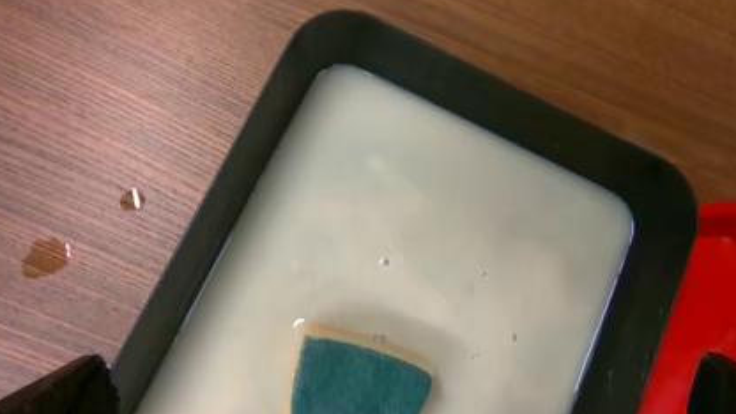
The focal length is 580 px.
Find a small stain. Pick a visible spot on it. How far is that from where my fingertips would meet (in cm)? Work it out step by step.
Where the fingertips would meet: pixel (398, 386), depth ≈ 9.5 cm
Small stain: pixel (46, 259), depth ≈ 24.3 cm
Forward = object depth - fingertip depth = 24.3 - 9.5 = 14.8 cm
Right of the fingertips ≈ -15.2 cm
Down from the fingertips ≈ -0.1 cm
Distance = √(forward² + right² + down²) = √(14.8² + (-15.2)² + (-0.1)²) = 21.2 cm
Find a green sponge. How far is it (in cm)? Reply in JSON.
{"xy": [361, 383], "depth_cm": 24.7}
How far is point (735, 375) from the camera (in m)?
0.084
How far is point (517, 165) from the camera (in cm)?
27.5
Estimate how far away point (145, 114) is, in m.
0.262
